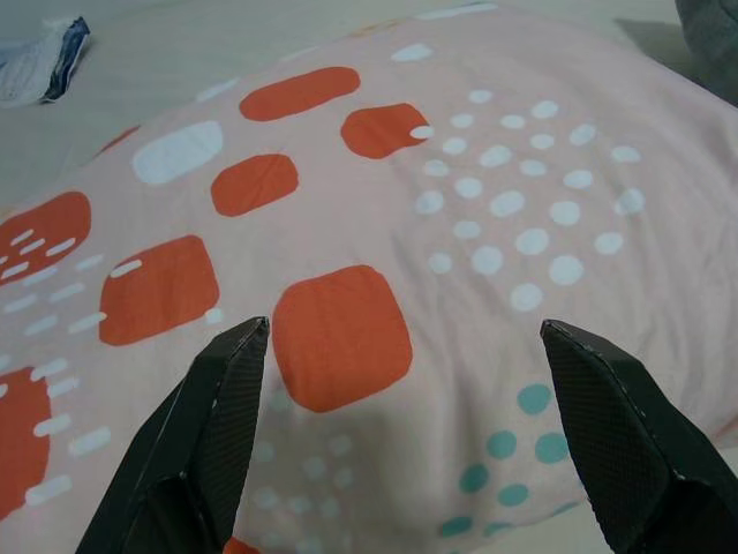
What's the distance from my viewpoint to the cover at (381,231) (m)? Tell me briefly.
Roughly 0.222 m from the viewpoint.
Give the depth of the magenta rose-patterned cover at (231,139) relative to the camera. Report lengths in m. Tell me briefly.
This photo doesn't show any magenta rose-patterned cover.
